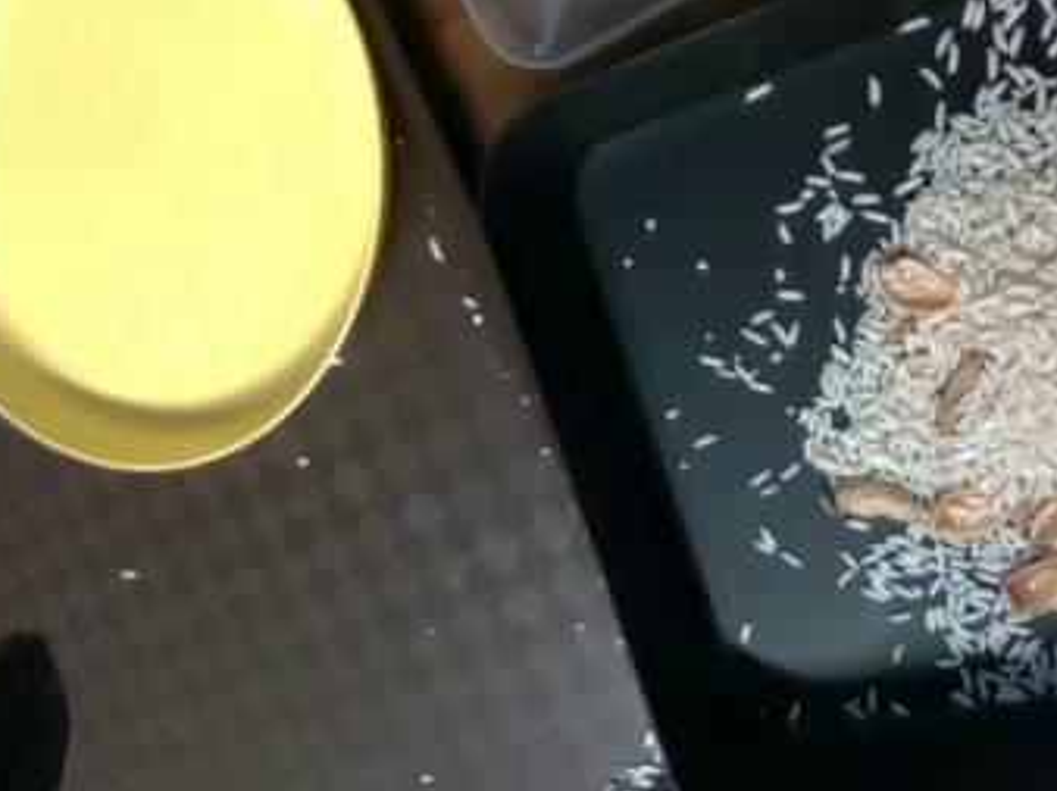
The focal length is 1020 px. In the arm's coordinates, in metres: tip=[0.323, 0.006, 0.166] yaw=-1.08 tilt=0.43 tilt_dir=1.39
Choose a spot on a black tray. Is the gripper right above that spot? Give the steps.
Black tray: pixel (820, 780)
Spot straight below the gripper: (785, 383)
Error right in the picture: about 0.015 m
Error up in the picture: about -0.102 m
Picture right, in the arm's axes = (cos(yaw), sin(yaw)) = (cos(-1.08), sin(-1.08)) = (0.471, -0.882)
Picture up, in the arm's axes = (-sin(yaw), cos(yaw)) = (0.882, 0.471)
Move = error right * picture right + error up * picture up = 0.015 * (0.471, -0.882) + (-0.102) * (0.882, 0.471) = (-0.083, -0.061) m
Goal = tip + move = (0.323, 0.006) + (-0.083, -0.061) = (0.240, -0.055) m
Length of the move = sqrt((-0.083)^2 + (-0.061)^2) = 0.103 m
Lined up (within 0.02 m)? 0.103 >= 0.02, so no
